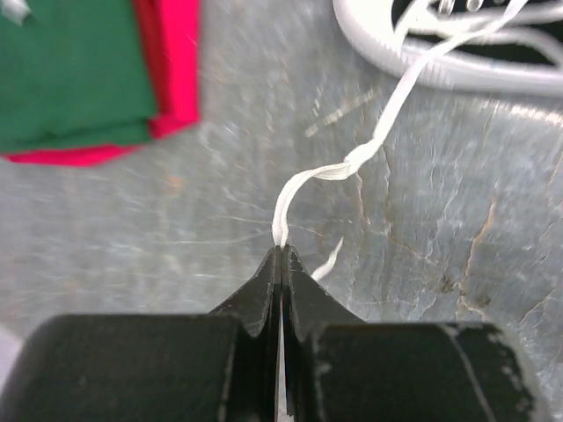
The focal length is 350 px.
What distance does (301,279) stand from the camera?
0.108 metres

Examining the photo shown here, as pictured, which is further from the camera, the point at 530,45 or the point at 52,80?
the point at 52,80

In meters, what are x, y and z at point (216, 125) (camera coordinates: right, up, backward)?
(-0.063, 0.078, -0.311)

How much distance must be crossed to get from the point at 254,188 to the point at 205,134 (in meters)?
0.070

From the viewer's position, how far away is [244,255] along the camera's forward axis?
0.312m

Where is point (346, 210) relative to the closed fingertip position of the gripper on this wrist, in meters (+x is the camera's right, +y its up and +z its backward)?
(0.050, 0.020, -0.131)

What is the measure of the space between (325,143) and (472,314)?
0.173 meters

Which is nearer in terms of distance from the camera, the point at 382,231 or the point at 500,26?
the point at 500,26

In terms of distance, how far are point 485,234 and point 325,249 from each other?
0.393 feet

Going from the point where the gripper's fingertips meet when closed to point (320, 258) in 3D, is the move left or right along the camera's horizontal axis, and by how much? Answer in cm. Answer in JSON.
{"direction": "right", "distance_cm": 3.0}

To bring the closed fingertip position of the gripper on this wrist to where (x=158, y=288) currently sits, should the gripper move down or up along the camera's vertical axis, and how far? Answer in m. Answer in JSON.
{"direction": "down", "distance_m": 0.058}

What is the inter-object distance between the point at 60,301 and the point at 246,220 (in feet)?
0.842

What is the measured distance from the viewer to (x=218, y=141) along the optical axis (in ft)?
1.024

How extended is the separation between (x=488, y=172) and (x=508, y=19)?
0.323 ft

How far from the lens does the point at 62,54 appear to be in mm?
298

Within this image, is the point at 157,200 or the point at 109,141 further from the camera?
the point at 157,200

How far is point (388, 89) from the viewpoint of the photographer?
263mm

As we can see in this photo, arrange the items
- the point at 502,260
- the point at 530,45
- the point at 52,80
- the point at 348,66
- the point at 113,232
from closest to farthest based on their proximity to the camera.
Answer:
the point at 530,45, the point at 502,260, the point at 348,66, the point at 52,80, the point at 113,232

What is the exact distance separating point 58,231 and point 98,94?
0.181m

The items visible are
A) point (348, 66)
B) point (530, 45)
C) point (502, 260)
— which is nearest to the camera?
point (530, 45)

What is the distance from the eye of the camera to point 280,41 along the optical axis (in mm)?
287

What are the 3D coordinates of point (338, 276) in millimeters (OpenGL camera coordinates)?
(43, -53, -286)

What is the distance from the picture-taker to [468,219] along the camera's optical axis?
0.252 m

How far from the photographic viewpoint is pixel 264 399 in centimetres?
6.7

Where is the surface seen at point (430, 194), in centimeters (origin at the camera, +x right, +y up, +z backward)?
(10.9, 1.3, -25.9)

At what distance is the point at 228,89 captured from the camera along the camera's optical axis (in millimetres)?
305

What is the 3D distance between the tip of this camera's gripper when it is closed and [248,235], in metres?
0.164
